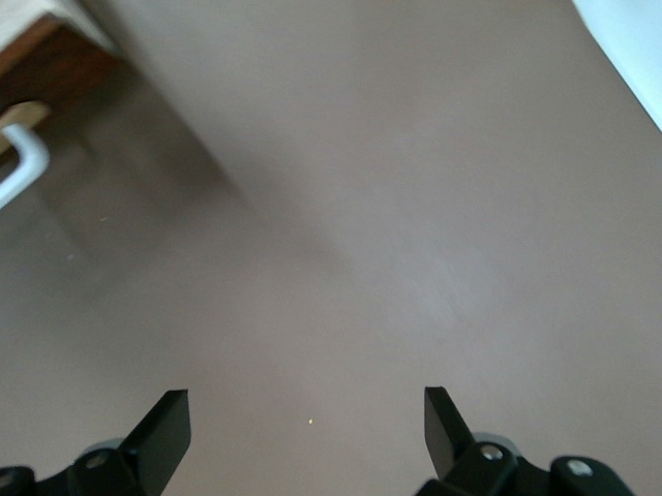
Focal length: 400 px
**Tell me how far into the scene pixel <238, 244> sits, measured from the camera. Round it. Don't use digits.**
Seventeen inches

**Measure how far the spot at <52, 61> and pixel <446, 404> are from each other. Round it. Don't use digits.**
Fourteen inches

**Pixel <32, 350> vs pixel <446, 404>, which is nearer the lens?**
Pixel <446, 404>

**Tell me if the spot at <52, 61> is nearer to the camera than 20 inches. Return a boolean.**
True

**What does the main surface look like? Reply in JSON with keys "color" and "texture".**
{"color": "greyish beige", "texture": "smooth"}

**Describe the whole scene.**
A mostly bare, smooth greyish-beige surface fills the view, with two black gripper fingers reaching in from the bottom edge. At the top left is a brown, wood-like object with a white top and a curved white piece beside it, casting a shadow. A pale bluish-white shape cuts across the top right corner.

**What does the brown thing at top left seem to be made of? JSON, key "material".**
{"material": "wood"}

